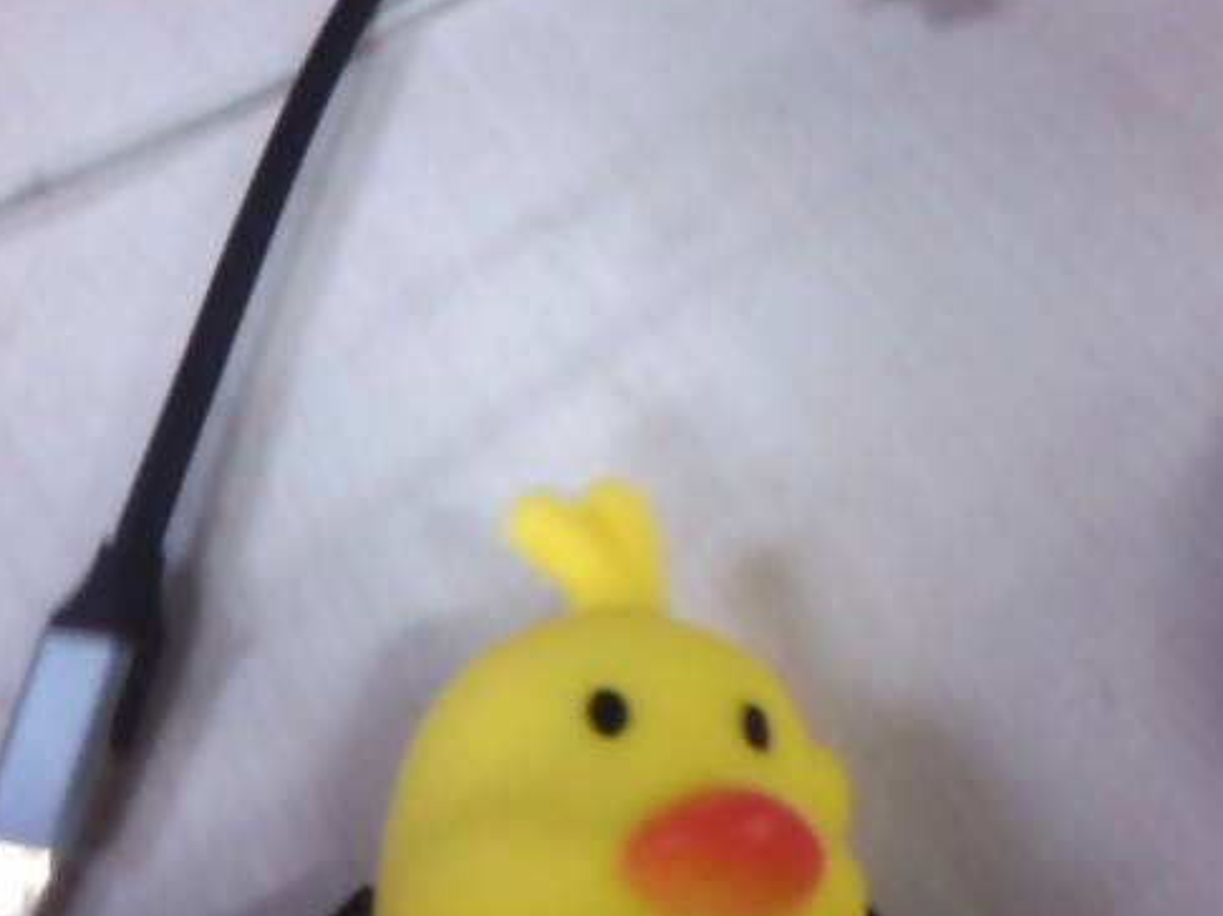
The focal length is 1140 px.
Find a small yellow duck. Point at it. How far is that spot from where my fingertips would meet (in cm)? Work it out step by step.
Where the fingertips would meet: at (618, 899), depth ≈ 9.6 cm
Small yellow duck: at (624, 879), depth ≈ 7.3 cm
Forward = object depth - fingertip depth = 7.3 - 9.6 = -2.3 cm
Right of the fingertips ≈ 0.2 cm
Down from the fingertips ≈ -1.0 cm
Straight-line distance = √(forward² + right² + down²) = √((-2.3)² + 0.2² + (-1.0)²) = 2.5 cm
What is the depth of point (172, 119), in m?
0.150
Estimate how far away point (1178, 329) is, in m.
0.127
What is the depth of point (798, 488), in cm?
12.2
